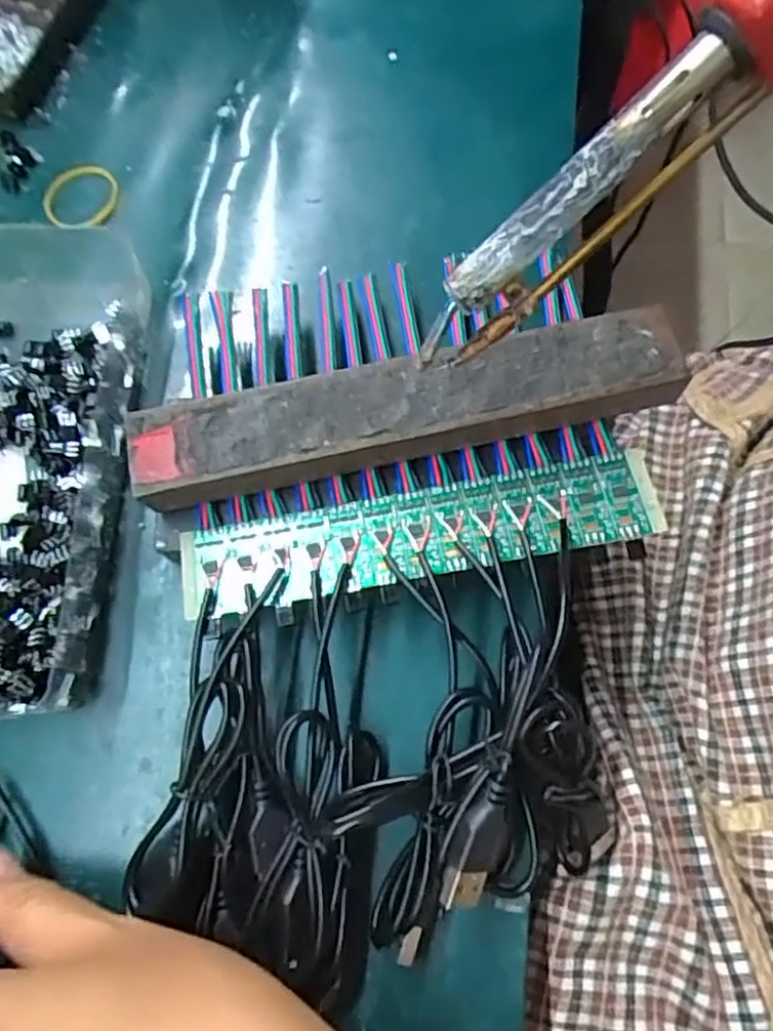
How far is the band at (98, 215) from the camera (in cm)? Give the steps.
Edges: (43, 197), (119, 197)
Actual span ~ 3.4 cm
Span in pixels = 119 - 43 = 76 px
Focal length ~ 690 px
Distance = focal length * actual span / span in pixels = 690 * 3.4 / 76 = 30.9 cm
